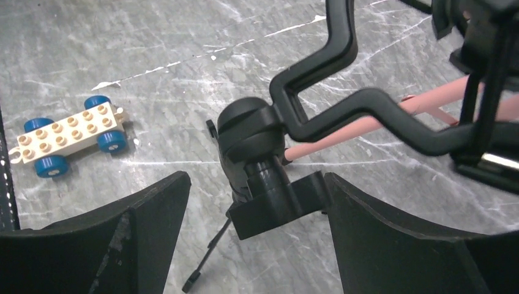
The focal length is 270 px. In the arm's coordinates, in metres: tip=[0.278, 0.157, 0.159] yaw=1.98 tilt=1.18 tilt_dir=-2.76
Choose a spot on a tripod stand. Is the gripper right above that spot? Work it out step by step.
Tripod stand: at (248, 131)
Where the gripper would land: (254, 179)
Offset right in the image ≈ -0.004 m
Offset up in the image ≈ -0.002 m
Image right, in the arm's axes = (cos(yaw), sin(yaw)) = (cos(1.98), sin(1.98)) = (-0.398, 0.917)
Image up, in the arm's axes = (-sin(yaw), cos(yaw)) = (-0.917, -0.398)
Move = offset right * image right + offset up * image up = -0.004 * (-0.398, 0.917) + (-0.002) * (-0.917, -0.398) = (0.003, -0.003) m
Goal = tip + move = (0.278, 0.157) + (0.003, -0.003) = (0.281, 0.154) m
Length of the move = sqrt(0.003^2 + (-0.003)^2) = 0.004 m
Lined up (within 0.02 m)? 0.004 < 0.02, so yes
